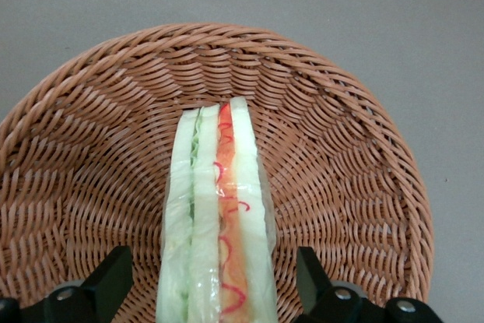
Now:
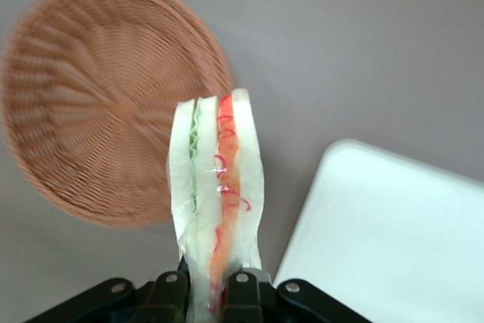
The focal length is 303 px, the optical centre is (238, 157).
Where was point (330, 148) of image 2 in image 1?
out of view
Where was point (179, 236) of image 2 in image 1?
moved
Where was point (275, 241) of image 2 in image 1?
out of view
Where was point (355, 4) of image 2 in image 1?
out of view
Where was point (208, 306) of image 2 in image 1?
moved
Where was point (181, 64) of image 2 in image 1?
[324, 197]
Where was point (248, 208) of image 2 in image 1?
moved
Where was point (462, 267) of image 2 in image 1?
out of view
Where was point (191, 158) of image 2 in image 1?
moved
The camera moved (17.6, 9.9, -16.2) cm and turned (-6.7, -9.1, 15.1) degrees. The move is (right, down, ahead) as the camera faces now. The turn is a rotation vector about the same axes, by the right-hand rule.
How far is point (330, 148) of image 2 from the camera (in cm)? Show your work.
In image 1: out of view, so can't triangulate
Estimated depth ~ 40.3 cm
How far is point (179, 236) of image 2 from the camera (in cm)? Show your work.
In image 1: it moved, so can't triangulate
Estimated depth ~ 13.8 cm
